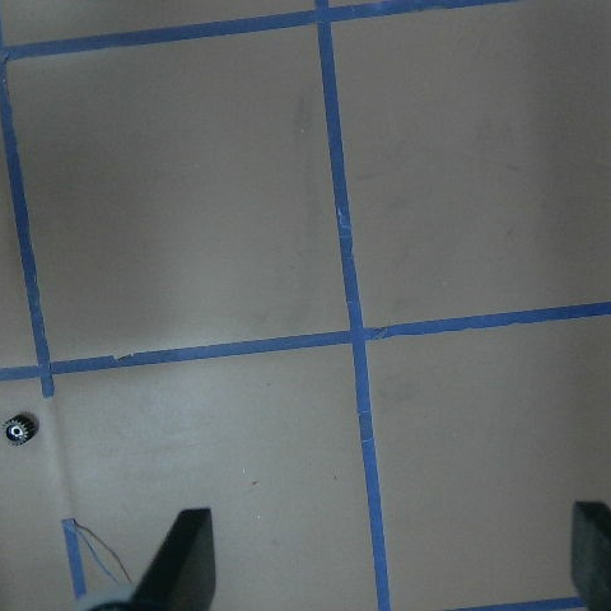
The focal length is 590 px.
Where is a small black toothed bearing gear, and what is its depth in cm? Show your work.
Position in the image: (21, 427)
Endpoints: (7, 436), (36, 421)
Apparent span = √((36 - 7)² + (436 - 421)²) = 33 px
Actual span ≈ 2.4 cm
Depth = focal length · actual span / apparent span = 590 · 2.4 / 33 = 42.9 cm
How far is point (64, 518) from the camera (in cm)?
47.7
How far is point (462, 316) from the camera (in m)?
0.457
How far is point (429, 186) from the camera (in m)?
0.446
